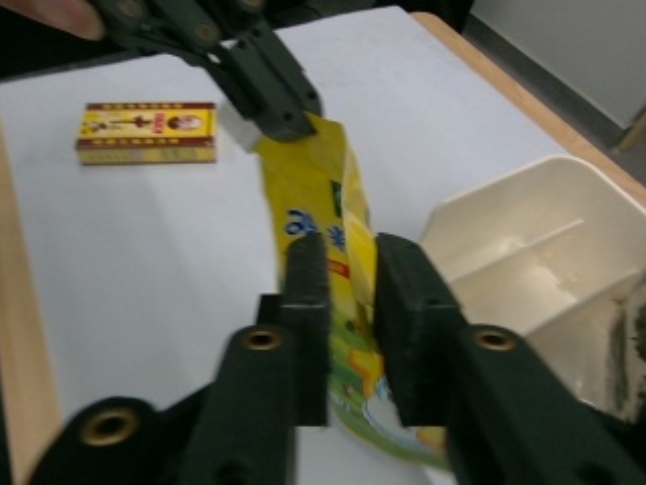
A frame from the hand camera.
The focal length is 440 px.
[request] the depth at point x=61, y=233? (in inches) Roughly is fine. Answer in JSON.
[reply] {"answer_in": 14}
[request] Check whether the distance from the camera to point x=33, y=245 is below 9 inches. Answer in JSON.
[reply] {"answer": false}
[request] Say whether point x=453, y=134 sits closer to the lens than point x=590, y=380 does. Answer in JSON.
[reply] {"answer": false}
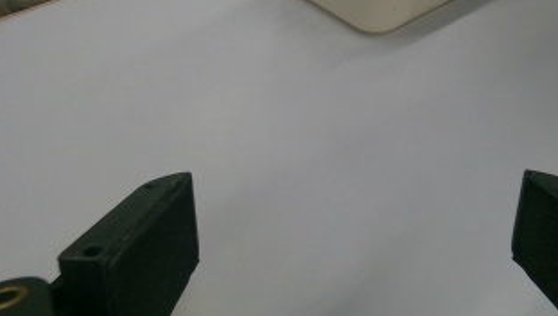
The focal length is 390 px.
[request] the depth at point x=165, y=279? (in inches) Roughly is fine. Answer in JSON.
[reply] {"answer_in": 3}
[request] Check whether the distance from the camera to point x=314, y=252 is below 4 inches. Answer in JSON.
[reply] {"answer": false}
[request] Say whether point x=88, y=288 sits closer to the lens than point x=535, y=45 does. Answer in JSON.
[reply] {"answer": true}
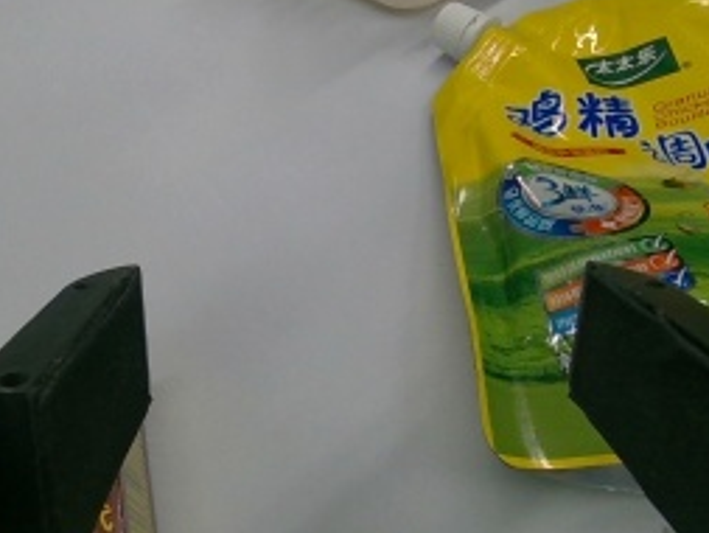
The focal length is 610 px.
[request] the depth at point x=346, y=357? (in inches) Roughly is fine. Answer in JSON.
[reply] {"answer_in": 7}
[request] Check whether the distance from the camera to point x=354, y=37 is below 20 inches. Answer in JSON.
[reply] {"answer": true}
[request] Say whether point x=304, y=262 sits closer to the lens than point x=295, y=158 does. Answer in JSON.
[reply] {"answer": true}
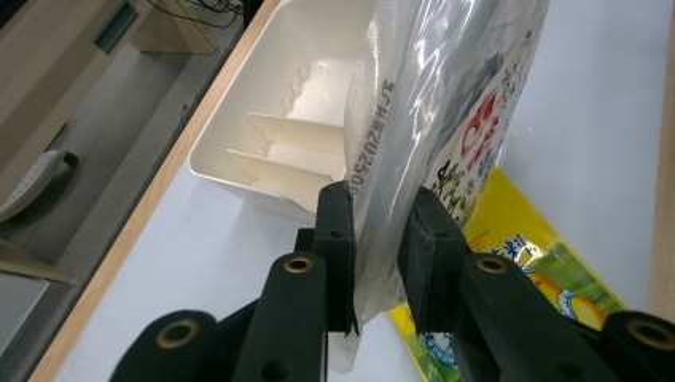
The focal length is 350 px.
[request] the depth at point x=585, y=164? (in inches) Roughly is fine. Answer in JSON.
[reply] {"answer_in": 12}
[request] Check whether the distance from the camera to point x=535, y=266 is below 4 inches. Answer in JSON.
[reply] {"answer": false}
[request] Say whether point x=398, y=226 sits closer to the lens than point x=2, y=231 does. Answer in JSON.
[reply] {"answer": true}
